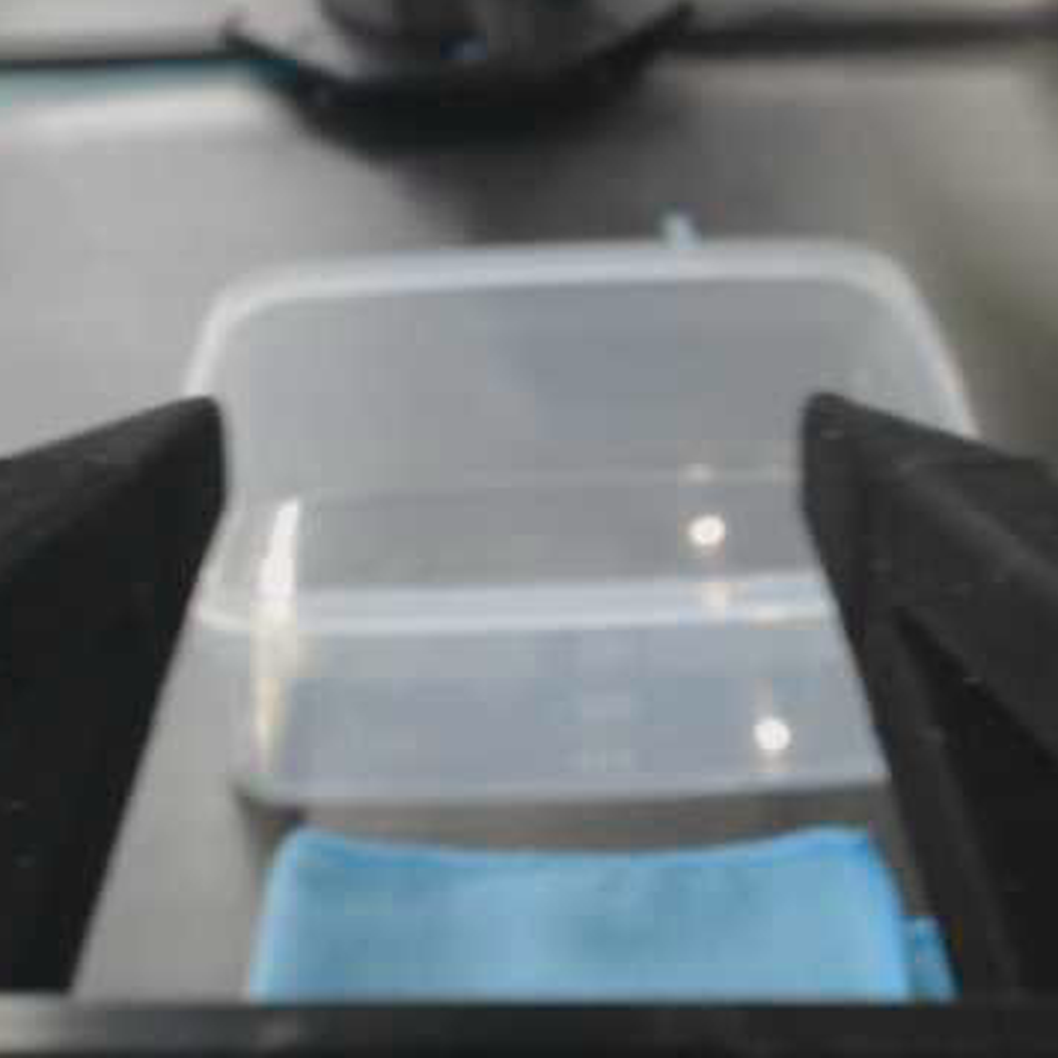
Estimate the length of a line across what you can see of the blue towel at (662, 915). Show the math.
Real size: about 14.3 cm
Opposite edges: (263, 915), (904, 915)
Size in the image = 904 - 263 = 641 px
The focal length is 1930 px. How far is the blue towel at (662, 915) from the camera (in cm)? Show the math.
Distance = focal length * real size / size in the image = 1930 * 14.3 / 641 = 43.1 cm
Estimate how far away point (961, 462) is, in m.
0.127
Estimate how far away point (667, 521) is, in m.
0.568
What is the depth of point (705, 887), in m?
0.438
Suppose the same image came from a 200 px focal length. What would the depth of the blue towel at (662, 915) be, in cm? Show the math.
Distance = focal length * real size / size in the image = 200 * 14.3 / 641 = 4.5 cm
